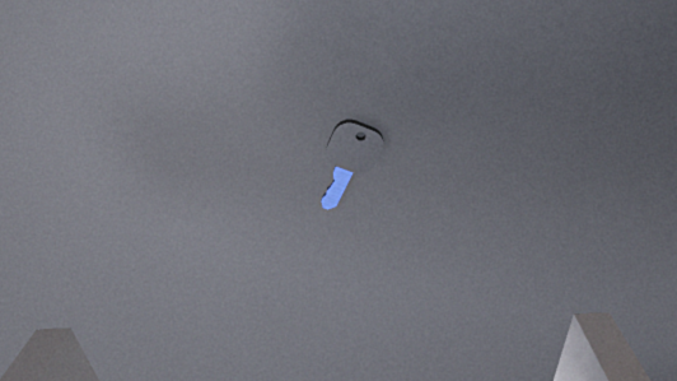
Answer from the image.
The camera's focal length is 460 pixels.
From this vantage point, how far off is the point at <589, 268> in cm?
Estimated at 21.3 cm.

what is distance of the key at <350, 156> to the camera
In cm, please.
Approximately 18.1 cm.

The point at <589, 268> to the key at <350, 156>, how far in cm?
It's about 12.9 cm.

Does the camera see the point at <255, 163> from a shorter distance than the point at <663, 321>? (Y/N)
Y

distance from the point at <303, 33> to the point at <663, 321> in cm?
About 23.0 cm apart.

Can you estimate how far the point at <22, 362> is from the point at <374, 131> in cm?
My estimate is 12.5 cm.

